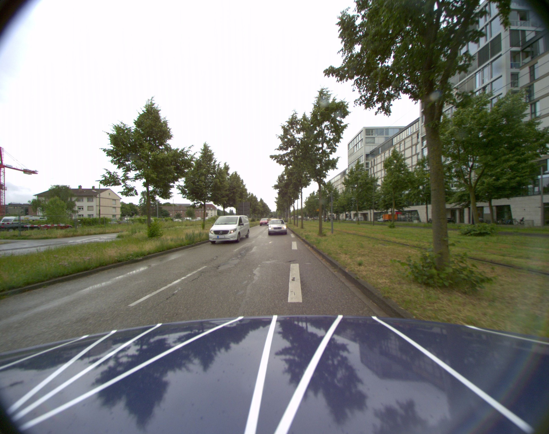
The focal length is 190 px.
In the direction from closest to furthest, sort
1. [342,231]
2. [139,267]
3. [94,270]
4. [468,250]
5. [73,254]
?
[94,270] → [139,267] → [73,254] → [468,250] → [342,231]

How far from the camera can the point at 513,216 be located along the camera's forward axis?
31.9 metres

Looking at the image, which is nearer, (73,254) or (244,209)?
(73,254)

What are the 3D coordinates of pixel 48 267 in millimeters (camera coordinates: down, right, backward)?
(1429, -6704, -5685)

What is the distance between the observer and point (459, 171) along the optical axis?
50.3ft

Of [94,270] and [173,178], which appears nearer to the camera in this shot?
[94,270]

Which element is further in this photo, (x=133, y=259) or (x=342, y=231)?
(x=342, y=231)

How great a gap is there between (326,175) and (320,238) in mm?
5610

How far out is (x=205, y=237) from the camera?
558 inches

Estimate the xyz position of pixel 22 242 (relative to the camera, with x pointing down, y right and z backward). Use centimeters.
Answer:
(172, -1834, -1396)

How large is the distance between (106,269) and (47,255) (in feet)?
15.2

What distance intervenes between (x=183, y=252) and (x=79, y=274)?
15.6 ft

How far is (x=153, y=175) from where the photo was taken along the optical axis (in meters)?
11.9

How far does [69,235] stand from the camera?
669 inches

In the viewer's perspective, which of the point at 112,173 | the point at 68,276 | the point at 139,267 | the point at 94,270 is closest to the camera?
the point at 68,276

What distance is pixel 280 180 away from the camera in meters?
33.0

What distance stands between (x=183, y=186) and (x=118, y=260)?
17.5m

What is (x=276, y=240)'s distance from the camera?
48.5 ft

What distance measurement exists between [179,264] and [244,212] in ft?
103

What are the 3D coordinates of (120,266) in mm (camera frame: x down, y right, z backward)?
(1654, -5478, -6802)

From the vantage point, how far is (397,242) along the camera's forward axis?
11.6 metres

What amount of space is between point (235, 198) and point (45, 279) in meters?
30.2

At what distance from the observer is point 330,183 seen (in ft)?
174
